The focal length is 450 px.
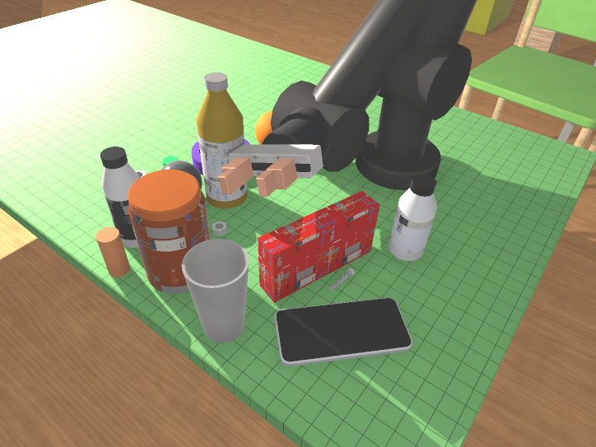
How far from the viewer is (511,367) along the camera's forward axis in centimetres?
122.7

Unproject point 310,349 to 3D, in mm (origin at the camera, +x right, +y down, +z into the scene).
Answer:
(14, 142, 513)

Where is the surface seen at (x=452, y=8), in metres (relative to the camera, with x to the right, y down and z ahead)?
(0.205, -0.286, 0.604)

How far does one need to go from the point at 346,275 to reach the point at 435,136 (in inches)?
16.40

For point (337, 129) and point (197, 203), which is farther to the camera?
point (337, 129)

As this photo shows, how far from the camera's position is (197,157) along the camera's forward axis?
75.7 cm

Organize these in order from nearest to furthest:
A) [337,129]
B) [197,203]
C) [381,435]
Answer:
[381,435] → [197,203] → [337,129]

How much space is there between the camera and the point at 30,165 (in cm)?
76.6

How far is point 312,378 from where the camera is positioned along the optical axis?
0.496 metres

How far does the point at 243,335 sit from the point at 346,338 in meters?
0.120

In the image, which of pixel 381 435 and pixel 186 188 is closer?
pixel 381 435

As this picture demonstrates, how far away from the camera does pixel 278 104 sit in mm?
710

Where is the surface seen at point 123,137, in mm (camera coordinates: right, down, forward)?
(-325, -159, 839)

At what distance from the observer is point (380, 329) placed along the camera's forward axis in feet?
1.756

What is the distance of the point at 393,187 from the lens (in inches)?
29.19

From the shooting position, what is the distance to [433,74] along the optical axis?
61.0 cm

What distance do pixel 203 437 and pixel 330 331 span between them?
70.1cm

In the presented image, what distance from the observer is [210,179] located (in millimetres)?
667

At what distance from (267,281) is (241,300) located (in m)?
0.077

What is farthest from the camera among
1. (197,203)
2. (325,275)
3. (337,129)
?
(337,129)

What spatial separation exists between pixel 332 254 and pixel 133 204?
0.250 meters

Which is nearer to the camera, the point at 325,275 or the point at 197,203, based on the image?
the point at 197,203

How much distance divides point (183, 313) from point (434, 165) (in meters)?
0.456
